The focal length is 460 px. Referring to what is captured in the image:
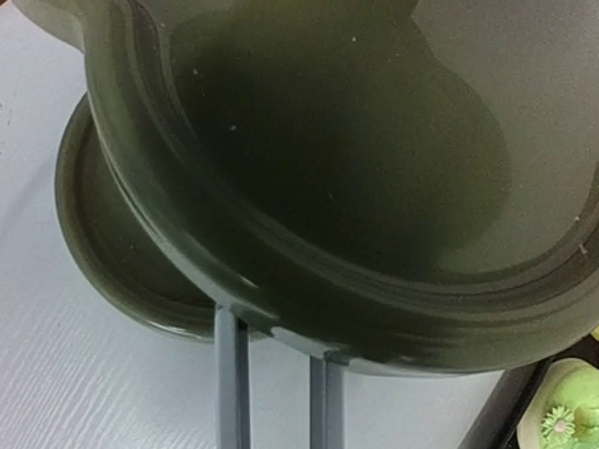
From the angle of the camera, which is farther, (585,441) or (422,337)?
(585,441)

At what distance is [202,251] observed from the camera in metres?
0.066

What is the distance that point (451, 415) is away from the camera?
0.220 metres

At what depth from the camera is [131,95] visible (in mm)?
69

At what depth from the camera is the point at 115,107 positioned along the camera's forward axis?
0.068 metres

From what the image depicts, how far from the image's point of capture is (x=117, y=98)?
2.70 inches

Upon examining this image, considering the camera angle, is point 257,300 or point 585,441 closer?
point 257,300

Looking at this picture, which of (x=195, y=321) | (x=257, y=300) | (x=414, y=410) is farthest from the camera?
(x=414, y=410)

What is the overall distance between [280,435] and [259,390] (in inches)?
0.99

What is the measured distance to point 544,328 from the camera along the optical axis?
7.4 cm

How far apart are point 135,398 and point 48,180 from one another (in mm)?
120

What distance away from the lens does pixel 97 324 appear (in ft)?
0.660

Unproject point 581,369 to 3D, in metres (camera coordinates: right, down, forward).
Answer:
(0.157, 0.077, 0.209)

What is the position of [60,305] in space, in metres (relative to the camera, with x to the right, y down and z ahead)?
(-0.118, 0.038, 0.200)

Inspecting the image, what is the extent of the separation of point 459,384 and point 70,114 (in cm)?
25.7

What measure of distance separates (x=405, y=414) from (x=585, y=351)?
0.431 feet

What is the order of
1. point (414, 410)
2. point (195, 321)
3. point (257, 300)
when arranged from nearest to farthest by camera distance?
point (257, 300) < point (195, 321) < point (414, 410)

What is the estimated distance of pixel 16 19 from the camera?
229 millimetres

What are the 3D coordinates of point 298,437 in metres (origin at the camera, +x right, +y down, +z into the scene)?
(0.000, 0.104, 0.205)

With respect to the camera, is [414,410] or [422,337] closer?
[422,337]

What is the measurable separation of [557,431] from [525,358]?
0.172 meters

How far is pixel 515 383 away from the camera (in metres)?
0.229

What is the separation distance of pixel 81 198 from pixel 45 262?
1.50 inches
